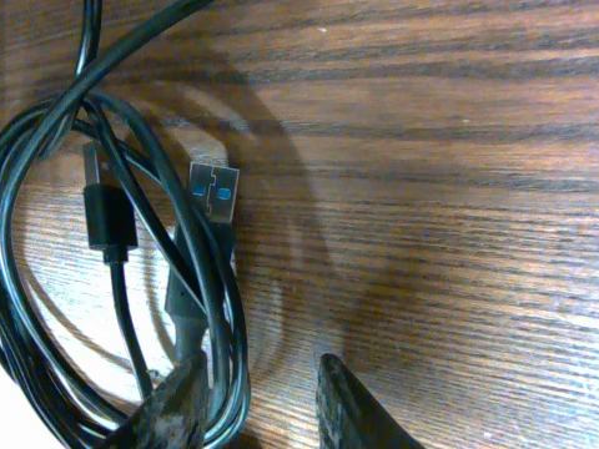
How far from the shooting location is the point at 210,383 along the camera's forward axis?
10.6 cm

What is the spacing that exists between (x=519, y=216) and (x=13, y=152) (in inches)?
5.54

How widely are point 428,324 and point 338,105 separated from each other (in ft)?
0.167

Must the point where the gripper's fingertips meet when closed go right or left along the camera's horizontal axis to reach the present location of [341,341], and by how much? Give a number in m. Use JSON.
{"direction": "right", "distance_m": 0.018}

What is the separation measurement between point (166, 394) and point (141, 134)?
60 mm

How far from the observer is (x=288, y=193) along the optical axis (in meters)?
0.096

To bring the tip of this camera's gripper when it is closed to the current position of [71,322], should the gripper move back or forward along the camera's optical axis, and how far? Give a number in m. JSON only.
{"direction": "forward", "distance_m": 0.045}

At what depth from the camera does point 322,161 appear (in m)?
0.091

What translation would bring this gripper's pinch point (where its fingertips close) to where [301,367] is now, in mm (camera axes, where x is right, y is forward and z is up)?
(8, 10, -2)

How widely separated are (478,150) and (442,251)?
2.1 centimetres

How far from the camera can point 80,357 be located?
14.2 centimetres

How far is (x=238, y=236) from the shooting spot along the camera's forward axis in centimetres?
10.4

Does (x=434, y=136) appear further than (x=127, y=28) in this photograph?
No

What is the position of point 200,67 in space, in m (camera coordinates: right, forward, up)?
(-0.025, 0.098, 0.039)

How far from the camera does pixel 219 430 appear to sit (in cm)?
10.3

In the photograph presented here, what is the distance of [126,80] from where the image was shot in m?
0.108

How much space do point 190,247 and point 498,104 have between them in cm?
6.9

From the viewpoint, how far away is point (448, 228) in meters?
0.084

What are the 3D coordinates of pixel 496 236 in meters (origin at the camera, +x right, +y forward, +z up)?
(0.038, 0.081, -0.002)

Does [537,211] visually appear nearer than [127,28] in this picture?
Yes

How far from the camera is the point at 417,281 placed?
3.49 inches

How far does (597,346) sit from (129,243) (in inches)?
4.12

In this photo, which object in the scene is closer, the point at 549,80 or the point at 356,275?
the point at 549,80

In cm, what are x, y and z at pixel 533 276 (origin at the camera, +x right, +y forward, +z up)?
(4.4, 8.0, -1.0)

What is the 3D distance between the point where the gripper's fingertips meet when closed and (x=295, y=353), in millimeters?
12
